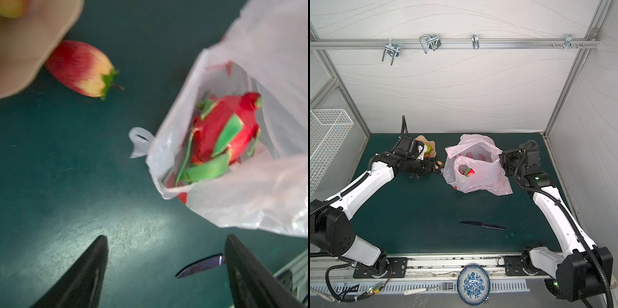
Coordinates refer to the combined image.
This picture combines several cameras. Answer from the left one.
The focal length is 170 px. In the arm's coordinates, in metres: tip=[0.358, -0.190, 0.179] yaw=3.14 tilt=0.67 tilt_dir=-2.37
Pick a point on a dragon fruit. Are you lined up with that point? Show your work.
Dragon fruit: pixel (223, 133)
Spot straight below the gripper: (105, 187)
Gap right in the picture ≈ 0.142 m
Gap up in the picture ≈ 0.070 m
Picture right, in the arm's axes = (cos(yaw), sin(yaw)) = (cos(3.14), sin(3.14)) = (-1.000, 0.002)
Picture up, in the arm's axes = (-sin(yaw), cos(yaw)) = (-0.002, -1.000)
Move = gap right × picture right + gap up × picture up = 0.142 × (-1.000, 0.002) + 0.070 × (-0.002, -1.000) = (-0.142, -0.070) m
Goal = tip + move = (0.358, -0.190) + (-0.142, -0.070) = (0.216, -0.260) m
Distance to move = √((-0.142)² + (-0.070)²) = 0.158 m
Lined up (within 0.02 m)? 0.158 ≥ 0.02, so no
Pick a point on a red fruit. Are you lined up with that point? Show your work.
Red fruit: pixel (79, 68)
Spot straight below the gripper: (105, 187)
Gap right in the picture ≈ -0.033 m
Gap up in the picture ≈ 0.134 m
Picture right, in the arm's axes = (cos(yaw), sin(yaw)) = (cos(3.14), sin(3.14)) = (-1.000, 0.002)
Picture up, in the arm's axes = (-sin(yaw), cos(yaw)) = (-0.002, -1.000)
Move = gap right × picture right + gap up × picture up = -0.033 × (-1.000, 0.002) + 0.134 × (-0.002, -1.000) = (0.033, -0.134) m
Goal = tip + move = (0.358, -0.190) + (0.033, -0.134) = (0.391, -0.324) m
Distance to move = √(0.033² + (-0.134)²) = 0.138 m
Lined up (within 0.02 m)? 0.138 ≥ 0.02, so no
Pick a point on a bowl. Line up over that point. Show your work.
Bowl: pixel (29, 53)
Spot straight below the gripper: (105, 187)
Gap right in the picture ≈ -0.073 m
Gap up in the picture ≈ 0.129 m
Picture right, in the arm's axes = (cos(yaw), sin(yaw)) = (cos(3.14), sin(3.14)) = (-1.000, 0.002)
Picture up, in the arm's axes = (-sin(yaw), cos(yaw)) = (-0.002, -1.000)
Move = gap right × picture right + gap up × picture up = -0.073 × (-1.000, 0.002) + 0.129 × (-0.002, -1.000) = (0.073, -0.129) m
Goal = tip + move = (0.358, -0.190) + (0.073, -0.129) = (0.431, -0.319) m
Distance to move = √(0.073² + (-0.129)²) = 0.148 m
Lined up before the move (within 0.02 m)? 0.148 ≥ 0.02, so no
